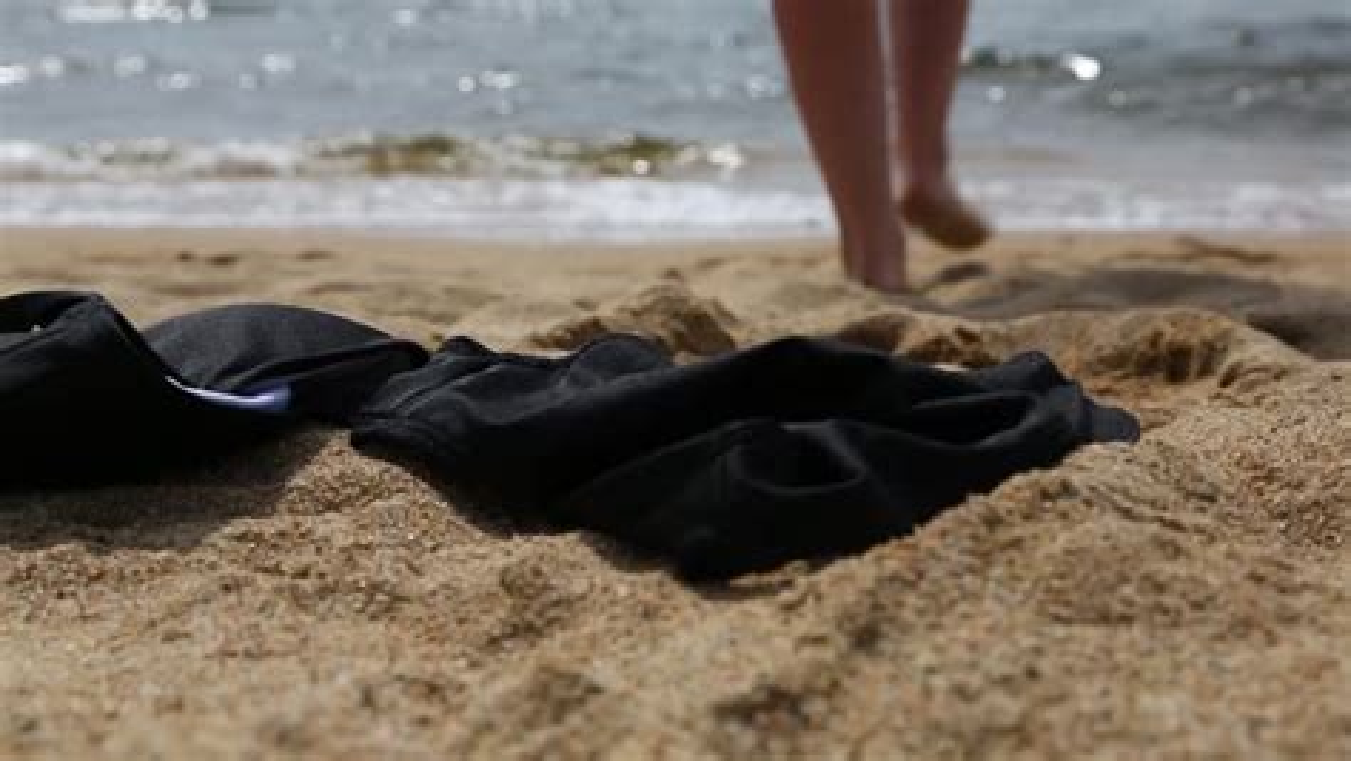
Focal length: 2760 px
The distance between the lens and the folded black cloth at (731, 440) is 131.8 centimetres.
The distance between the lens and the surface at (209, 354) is 149.2 centimetres.
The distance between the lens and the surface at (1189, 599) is 121.9 centimetres.
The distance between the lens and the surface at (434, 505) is 138.6 centimetres.
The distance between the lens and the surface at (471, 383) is 143.2 centimetres.
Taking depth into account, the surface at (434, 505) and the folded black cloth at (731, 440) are 16.6 centimetres apart.
